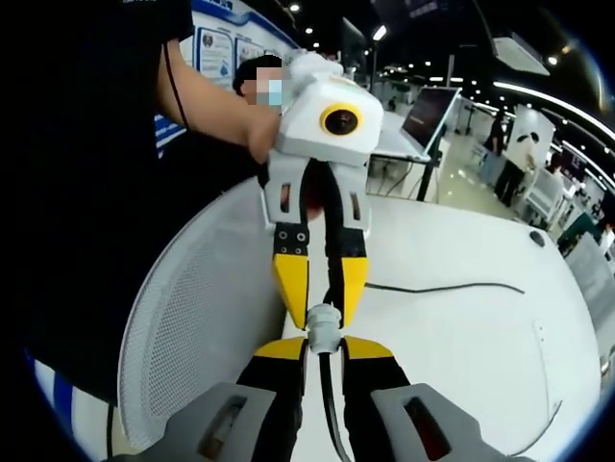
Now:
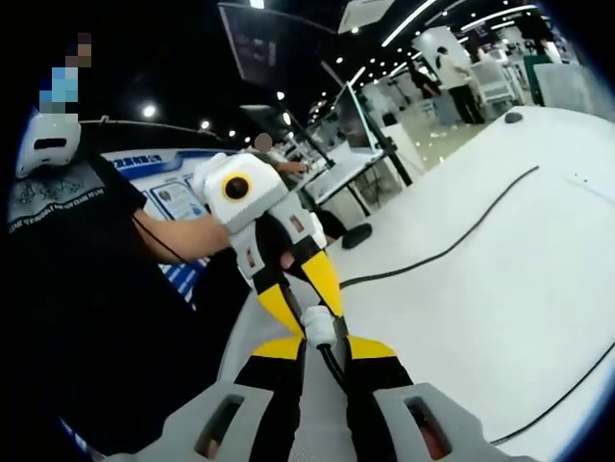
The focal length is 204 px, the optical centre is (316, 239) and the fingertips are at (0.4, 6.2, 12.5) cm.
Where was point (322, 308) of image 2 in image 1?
[337, 312]
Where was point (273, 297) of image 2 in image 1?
[292, 268]
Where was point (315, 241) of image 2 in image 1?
[364, 240]
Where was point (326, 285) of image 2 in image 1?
[353, 293]
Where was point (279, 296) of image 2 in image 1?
[302, 275]
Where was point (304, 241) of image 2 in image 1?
[354, 231]
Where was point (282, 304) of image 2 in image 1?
[300, 284]
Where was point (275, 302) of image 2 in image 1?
[292, 274]
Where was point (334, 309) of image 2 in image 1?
[347, 318]
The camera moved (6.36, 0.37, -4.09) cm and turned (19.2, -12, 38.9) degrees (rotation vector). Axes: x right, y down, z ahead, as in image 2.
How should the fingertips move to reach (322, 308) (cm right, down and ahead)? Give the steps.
In image 1: (337, 312)
Lens distortion: small
With the camera's turn undone = (337, 312) rotated by (-19.2, 12, -38.9) degrees = (467, 350)
Shift in x = 467 - 322 = 145 px
Pixels from centre = 467 - 316 = 151 px
Depth = (focal length * move right - pixels from centre * move ahead) / shift = (204 * 6.36 - 151 * (-4.09)) / 145 = (1297.44 - (-617.59)) / 145 = 1915.03 / 145 = 13.2 cm
Right of the camera = (x - centre x) * depth / focal length = (322 - 316) * 13.2 / 204 = 0.4 cm
Down from the camera = (y - centre y) * depth / focal length = (308 - 239) * 13.2 / 204 = 4.5 cm
From the fingertips = (right, down, depth) - fingertips = (0.4, 4.5, 13.2) - (0.4, 6.2, 12.5) = (0.0, -1.7, 0.7) cm
Between the fingers? maybe
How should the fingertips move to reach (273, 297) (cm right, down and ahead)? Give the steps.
In image 1: (292, 268)
Lens distortion: small
With the camera's turn undone = (292, 268) rotated by (-19.2, 12, -38.9) degrees = (383, 335)
Shift in x = 383 - 273 = 110 px
Pixels from centre = 383 - 316 = 67 px
Depth = (focal length * move right - pixels from centre * move ahead) / shift = (204 * 6.36 - 67 * (-4.09)) / 110 = (1297.44 - (-274.03)) / 110 = 1571.47 / 110 = 14.3 cm
Right of the camera: about -3.2 cm
Down from the camera: about 4.3 cm
From the fingertips = (right, down, depth) - fingertips = (-3.2, 4.3, 14.3) - (0.4, 6.2, 12.5) = (-3.6, -1.9, 1.8) cm
Between the fingers? no
